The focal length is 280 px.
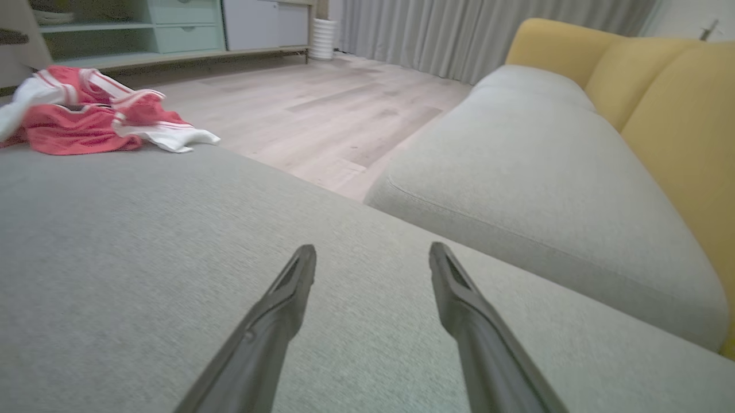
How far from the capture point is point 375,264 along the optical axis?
25.0 cm

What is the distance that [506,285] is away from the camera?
263 mm

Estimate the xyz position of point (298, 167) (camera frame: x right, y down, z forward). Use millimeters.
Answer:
(-280, -251, 1150)

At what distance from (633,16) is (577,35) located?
110.0 centimetres

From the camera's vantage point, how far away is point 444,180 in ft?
1.513

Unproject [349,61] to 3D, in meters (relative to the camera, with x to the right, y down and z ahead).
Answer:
(-0.203, -1.923, 3.208)

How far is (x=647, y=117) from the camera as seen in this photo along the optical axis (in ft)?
3.019

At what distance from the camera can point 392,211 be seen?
1.510ft

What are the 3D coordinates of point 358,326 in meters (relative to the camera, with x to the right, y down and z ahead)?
(-0.007, 0.067, 0.195)

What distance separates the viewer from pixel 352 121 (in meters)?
1.667

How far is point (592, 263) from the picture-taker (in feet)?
1.226

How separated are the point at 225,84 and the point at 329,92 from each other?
28.07 inches

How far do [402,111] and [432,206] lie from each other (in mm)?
1710

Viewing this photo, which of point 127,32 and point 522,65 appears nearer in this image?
point 127,32

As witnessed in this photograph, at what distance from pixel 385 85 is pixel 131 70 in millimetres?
1910

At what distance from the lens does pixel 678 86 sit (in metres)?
0.802

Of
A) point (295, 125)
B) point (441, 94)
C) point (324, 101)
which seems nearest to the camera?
point (295, 125)

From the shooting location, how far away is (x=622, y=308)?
14.37 inches

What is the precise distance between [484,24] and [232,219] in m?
3.599

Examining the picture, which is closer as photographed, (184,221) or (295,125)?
(184,221)

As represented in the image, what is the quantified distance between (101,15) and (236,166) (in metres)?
2.081

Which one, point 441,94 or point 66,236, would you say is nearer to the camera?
point 66,236

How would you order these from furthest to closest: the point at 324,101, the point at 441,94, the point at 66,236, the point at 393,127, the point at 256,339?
the point at 441,94 > the point at 324,101 > the point at 393,127 > the point at 66,236 > the point at 256,339
